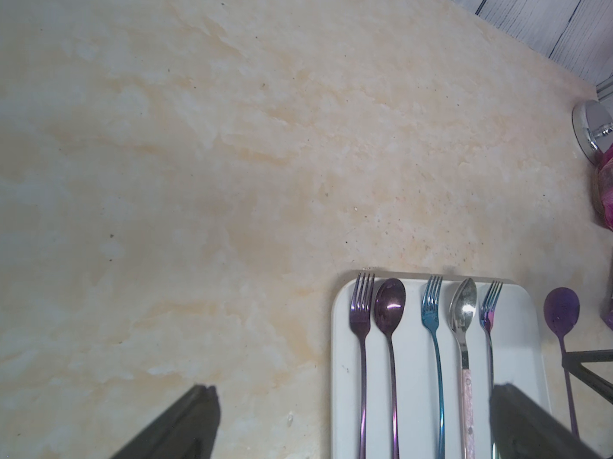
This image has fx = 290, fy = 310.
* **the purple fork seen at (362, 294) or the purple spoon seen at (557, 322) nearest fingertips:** the purple fork
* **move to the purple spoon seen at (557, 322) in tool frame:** right 26.2 cm, down 17.0 cm, forward 19.5 cm
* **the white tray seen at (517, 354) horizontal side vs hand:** right
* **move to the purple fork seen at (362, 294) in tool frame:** right 2.3 cm, down 10.3 cm, forward 16.1 cm
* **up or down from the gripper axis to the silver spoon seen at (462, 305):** down
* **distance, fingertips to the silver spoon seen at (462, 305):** 27.8 cm
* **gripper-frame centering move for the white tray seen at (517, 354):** right 22.8 cm, down 22.3 cm
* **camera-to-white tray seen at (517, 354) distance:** 37.0 cm
